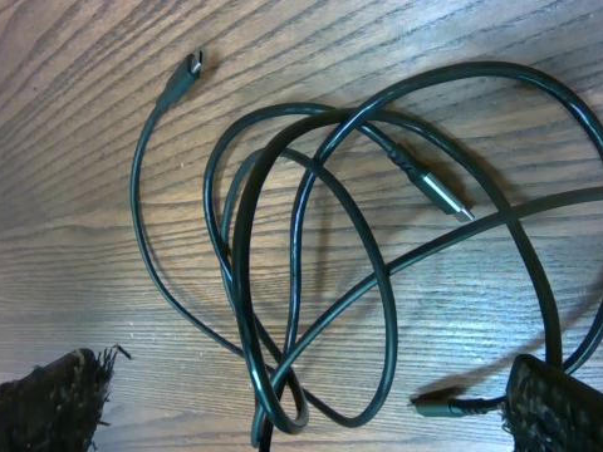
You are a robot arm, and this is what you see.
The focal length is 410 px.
Measure the straight-line distance from the spot at pixel (156, 333) to the spot at pixel (147, 217). [millimeters] Number only.
90
Please tell me the depth of the spot at pixel (147, 217) as seen from the camera. [millimeters] Number only.
247
So how much further back is the spot at pixel (156, 333) than the spot at pixel (525, 402), then, in millimeters? Number only.
200
100mm: is the spot at pixel (189, 75) farther than that from the camera? Write 1 for yes and 0 for no.
1
As seen in the photo, which lies farther from the camera: the spot at pixel (87, 239) or the spot at pixel (45, 363)?
spot at pixel (45, 363)
How much distance separates the camera from the spot at pixel (579, 324), in millimeters? Number only.
166
From the spot at pixel (45, 363), how far is the spot at pixel (87, 239), in millimeters? Number only.
173
